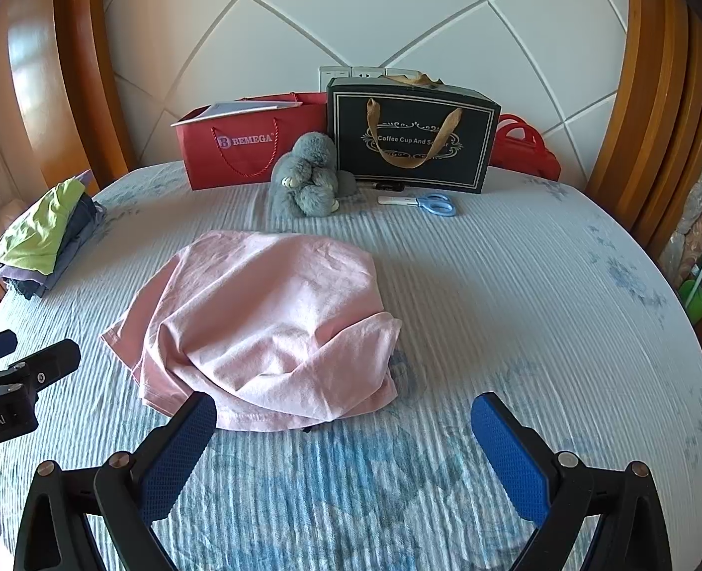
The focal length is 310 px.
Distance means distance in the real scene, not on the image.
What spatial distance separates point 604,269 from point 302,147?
21.46 inches

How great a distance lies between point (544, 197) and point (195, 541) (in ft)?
2.544

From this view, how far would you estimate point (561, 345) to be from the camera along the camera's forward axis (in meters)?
0.300

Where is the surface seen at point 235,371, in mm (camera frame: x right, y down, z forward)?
(-94, 69, 230)

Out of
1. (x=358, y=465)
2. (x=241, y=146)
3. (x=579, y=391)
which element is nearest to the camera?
(x=358, y=465)

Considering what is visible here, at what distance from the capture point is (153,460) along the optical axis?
0.201ft

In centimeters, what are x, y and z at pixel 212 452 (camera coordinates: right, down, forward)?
(-12.2, 14.5, 22.0)

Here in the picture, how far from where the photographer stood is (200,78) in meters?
0.630

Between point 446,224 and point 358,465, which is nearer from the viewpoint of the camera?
point 358,465

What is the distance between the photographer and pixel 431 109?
40.9 centimetres

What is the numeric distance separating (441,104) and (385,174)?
0.160 m

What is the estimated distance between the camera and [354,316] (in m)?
0.254

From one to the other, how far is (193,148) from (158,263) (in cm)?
22.3

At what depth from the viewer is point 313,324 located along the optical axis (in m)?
0.243

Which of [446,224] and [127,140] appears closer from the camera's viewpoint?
[446,224]

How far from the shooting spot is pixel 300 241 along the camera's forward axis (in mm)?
342

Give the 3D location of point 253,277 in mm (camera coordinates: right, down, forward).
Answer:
(-100, -9, 303)

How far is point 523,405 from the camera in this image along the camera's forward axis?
252 millimetres

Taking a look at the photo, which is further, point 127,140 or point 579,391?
point 127,140

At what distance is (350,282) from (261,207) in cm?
26.0

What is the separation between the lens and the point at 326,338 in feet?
0.765

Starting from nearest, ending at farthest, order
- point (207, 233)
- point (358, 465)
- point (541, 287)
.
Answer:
point (358, 465) < point (541, 287) < point (207, 233)

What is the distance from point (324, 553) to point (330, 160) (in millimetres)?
482
